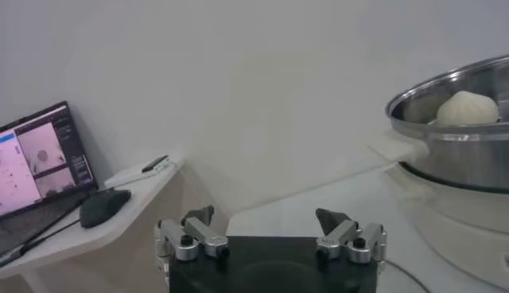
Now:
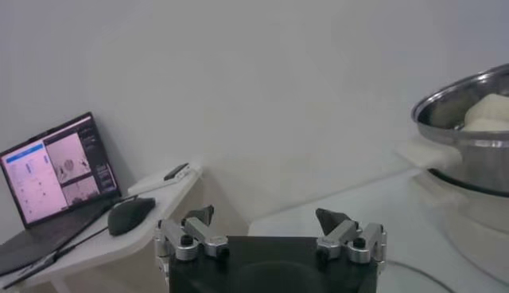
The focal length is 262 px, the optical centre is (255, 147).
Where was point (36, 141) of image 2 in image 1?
[7, 130]
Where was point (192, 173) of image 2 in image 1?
[171, 165]
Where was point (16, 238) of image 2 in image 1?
out of view
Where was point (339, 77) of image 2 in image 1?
[321, 72]
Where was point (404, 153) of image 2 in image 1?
[376, 146]
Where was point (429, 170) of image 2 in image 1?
[399, 164]
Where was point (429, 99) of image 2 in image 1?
[404, 95]
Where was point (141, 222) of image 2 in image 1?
[115, 214]
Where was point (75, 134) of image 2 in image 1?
[49, 123]
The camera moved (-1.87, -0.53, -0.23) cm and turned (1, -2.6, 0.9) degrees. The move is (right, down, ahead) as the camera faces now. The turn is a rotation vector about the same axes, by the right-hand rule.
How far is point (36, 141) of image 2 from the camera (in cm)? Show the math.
Match in image 1: (7, 130)
Lens distortion: small
Corrected for the turn = (7, 130) rotated by (-1, 2.6, -0.9) degrees = (29, 139)
Parallax in x = 29 - 36 = -7 px, too small to triangulate
Depth by eye ~ 74.4 cm
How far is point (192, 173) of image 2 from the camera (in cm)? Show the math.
Match in image 1: (171, 165)
Lens distortion: small
Corrected for the turn = (171, 165) rotated by (-1, 2.6, -0.9) degrees = (184, 171)
Parallax in x = 184 - 192 = -8 px, too small to triangulate
Depth by eye ~ 66.9 cm
